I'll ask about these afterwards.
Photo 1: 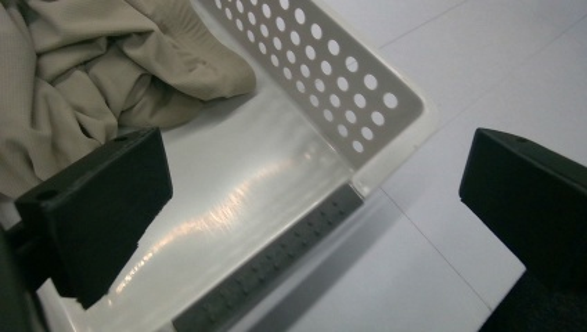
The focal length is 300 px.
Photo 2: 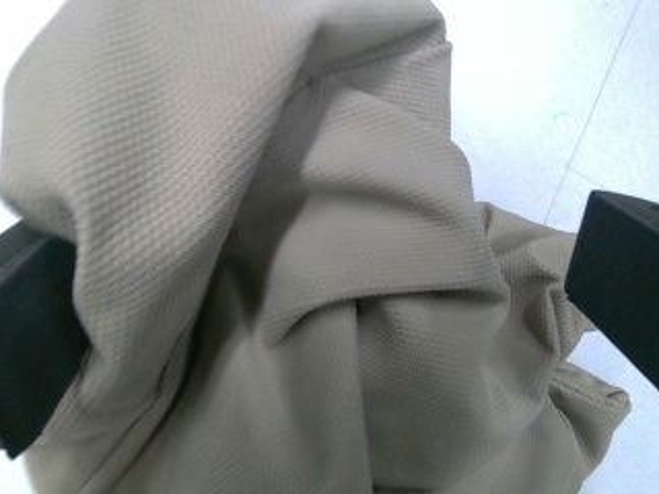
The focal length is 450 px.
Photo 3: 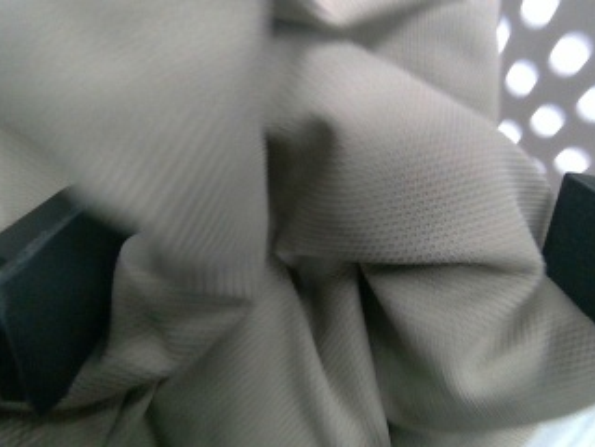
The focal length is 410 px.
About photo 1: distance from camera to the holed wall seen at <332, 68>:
18.0 cm.
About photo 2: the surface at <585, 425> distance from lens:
14.4 cm.
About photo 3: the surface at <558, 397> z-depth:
7.5 cm.
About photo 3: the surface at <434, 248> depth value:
6.8 cm.
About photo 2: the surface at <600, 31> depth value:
21.2 cm.
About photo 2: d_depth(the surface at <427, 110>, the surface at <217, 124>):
2.8 cm.
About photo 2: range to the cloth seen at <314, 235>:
9.5 cm.
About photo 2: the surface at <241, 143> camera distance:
7.1 cm.
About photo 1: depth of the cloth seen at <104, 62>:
17.8 cm.
